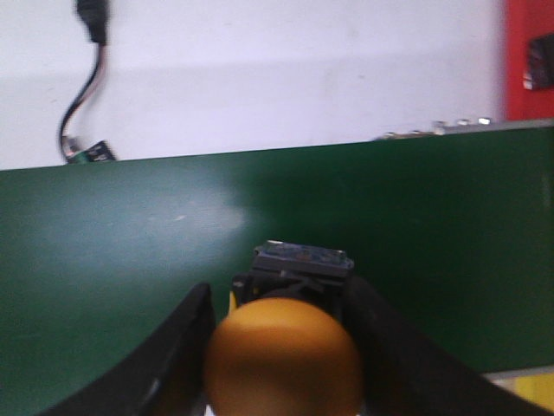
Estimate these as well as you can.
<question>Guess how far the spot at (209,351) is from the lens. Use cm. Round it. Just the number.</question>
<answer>9</answer>
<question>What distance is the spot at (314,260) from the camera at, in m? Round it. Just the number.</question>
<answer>0.12</answer>
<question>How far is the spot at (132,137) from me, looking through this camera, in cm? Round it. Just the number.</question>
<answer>32</answer>
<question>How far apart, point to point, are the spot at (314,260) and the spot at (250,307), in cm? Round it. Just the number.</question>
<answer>3</answer>
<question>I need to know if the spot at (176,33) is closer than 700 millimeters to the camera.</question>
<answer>yes</answer>
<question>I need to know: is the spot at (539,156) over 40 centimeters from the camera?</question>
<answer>no</answer>
